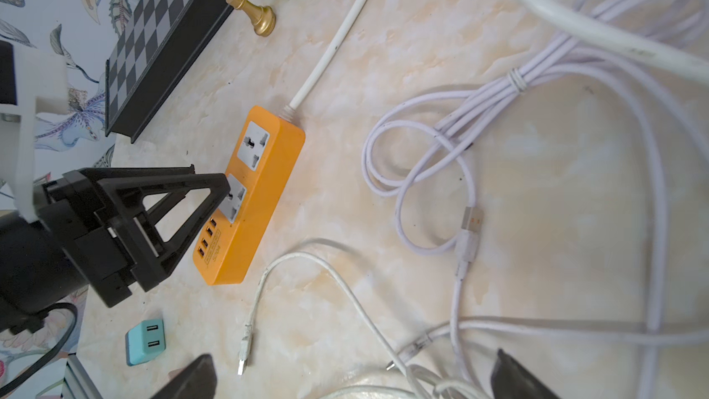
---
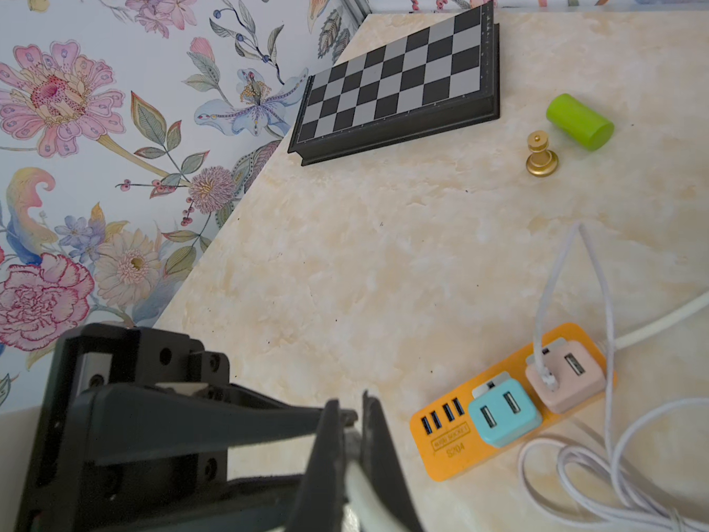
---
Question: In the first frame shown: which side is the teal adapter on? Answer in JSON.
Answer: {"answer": "left"}

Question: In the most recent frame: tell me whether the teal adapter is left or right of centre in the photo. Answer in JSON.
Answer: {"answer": "right"}

